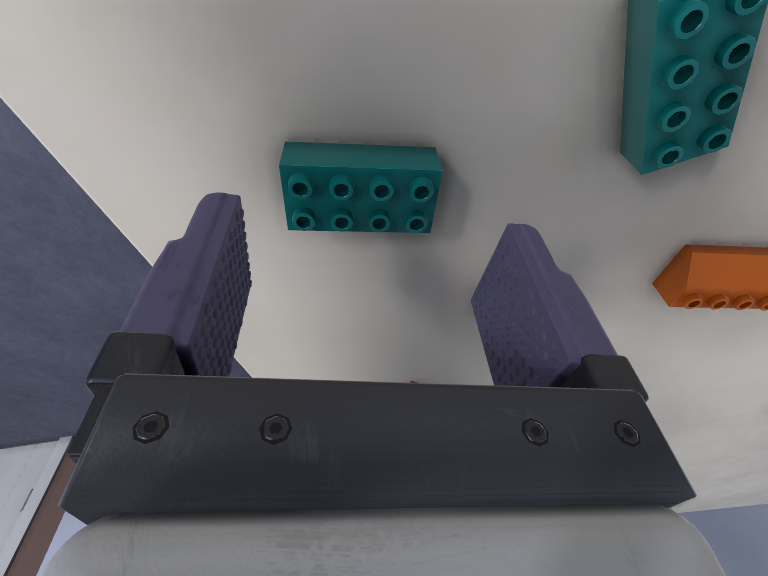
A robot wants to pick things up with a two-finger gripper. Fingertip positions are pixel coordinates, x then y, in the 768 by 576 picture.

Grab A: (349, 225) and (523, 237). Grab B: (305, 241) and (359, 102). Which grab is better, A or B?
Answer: B

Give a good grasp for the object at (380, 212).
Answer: [[264, 134], [443, 219]]

